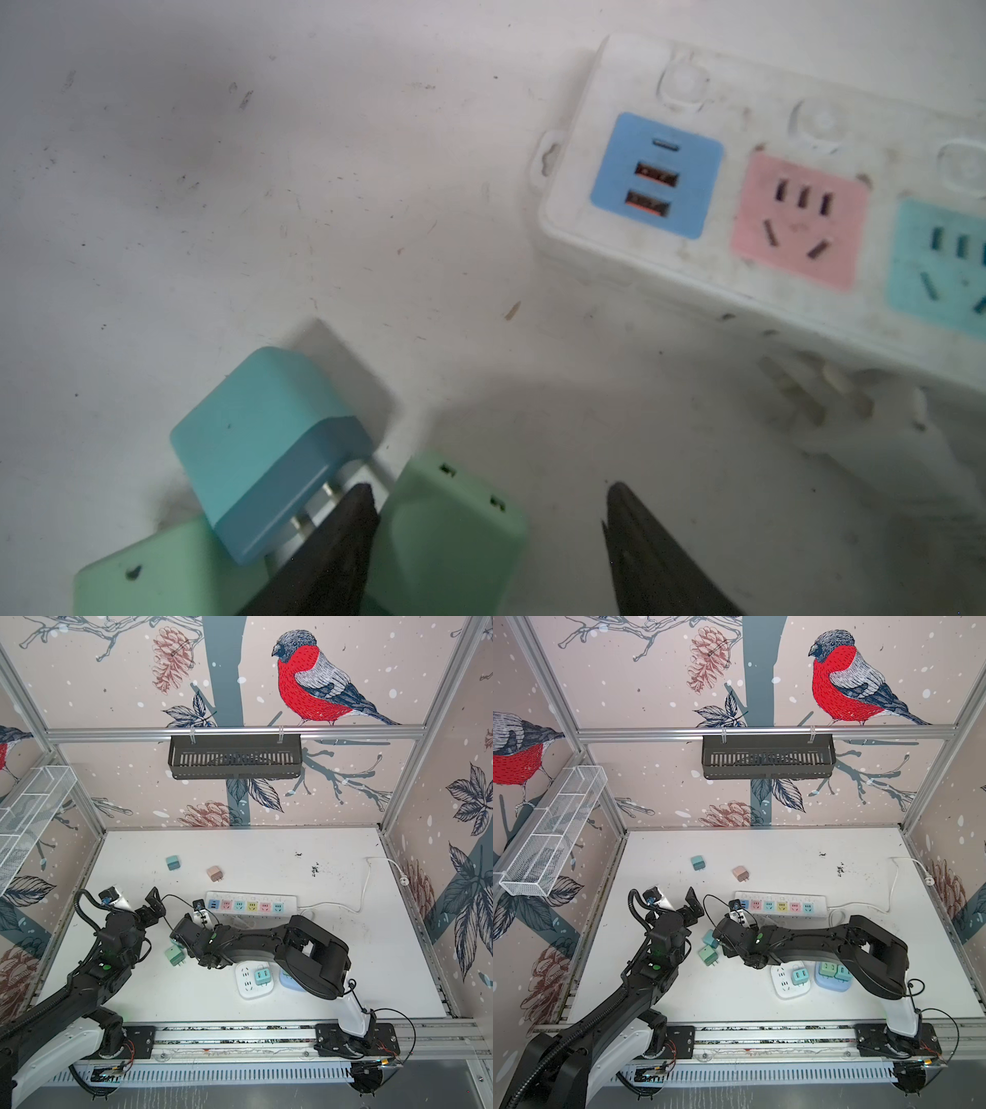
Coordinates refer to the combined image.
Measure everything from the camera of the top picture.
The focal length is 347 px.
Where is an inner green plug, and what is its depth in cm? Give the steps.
Location: (452, 522)
Endpoints: (378, 529), (518, 558)
Span in pixels = √((518 - 378)² + (558 - 529)²) = 143 px
Physical span ≈ 3.9 cm
Depth = focal length · physical span / span in pixels = 347 · 3.9 / 143 = 9.5 cm
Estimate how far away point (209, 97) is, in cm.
16.5
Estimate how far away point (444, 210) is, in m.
0.143
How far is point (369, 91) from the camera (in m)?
0.159
